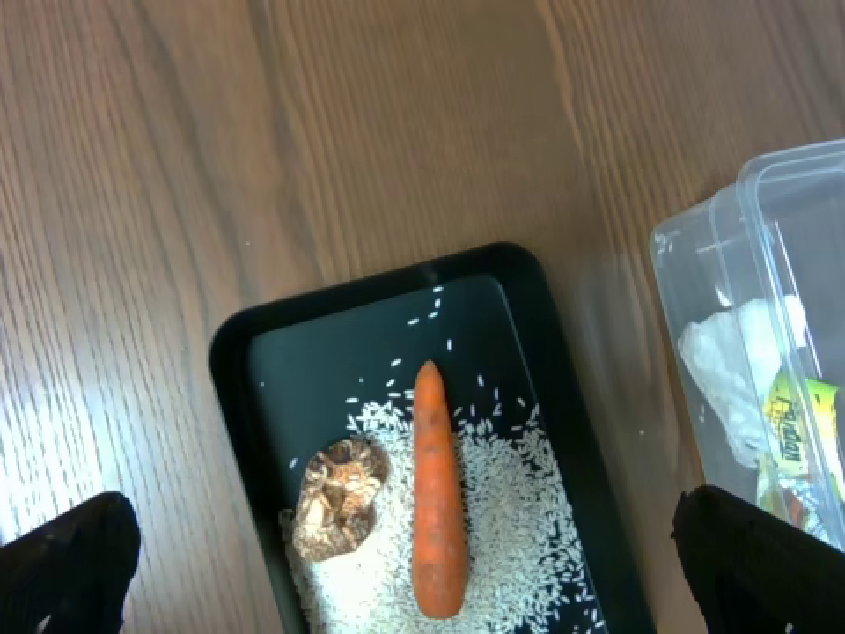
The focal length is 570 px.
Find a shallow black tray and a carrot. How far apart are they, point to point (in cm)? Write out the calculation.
Shallow black tray: pixel (305, 351), depth ~ 32.4 cm
Carrot: pixel (437, 516), depth ~ 30.8 cm
Gap in the image plane ~ 11.5 cm
Depth gap = 32.4 - 30.8 = 1.6 cm
Straight-line distance = sqrt(gap in the image plane**2 + depth gap**2) = sqrt(11.5**2 + 1.6**2) = 11.6 cm
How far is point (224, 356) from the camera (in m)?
0.303
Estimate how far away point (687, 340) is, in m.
0.366
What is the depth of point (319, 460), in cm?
30.4
